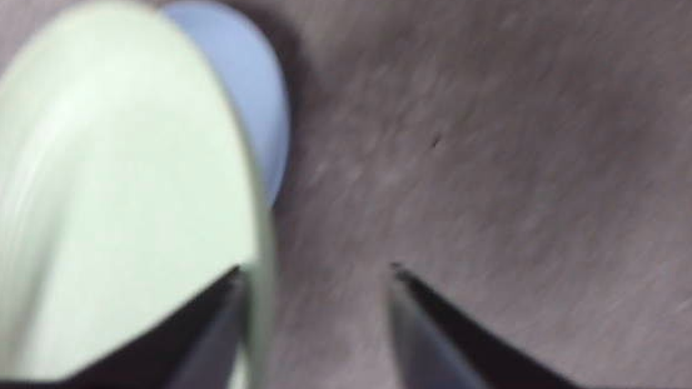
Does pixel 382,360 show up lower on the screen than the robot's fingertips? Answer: yes
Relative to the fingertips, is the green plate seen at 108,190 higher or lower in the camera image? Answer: higher
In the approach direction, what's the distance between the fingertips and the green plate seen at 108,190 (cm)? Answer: 5.9
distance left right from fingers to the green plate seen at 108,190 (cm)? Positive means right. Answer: -7.2
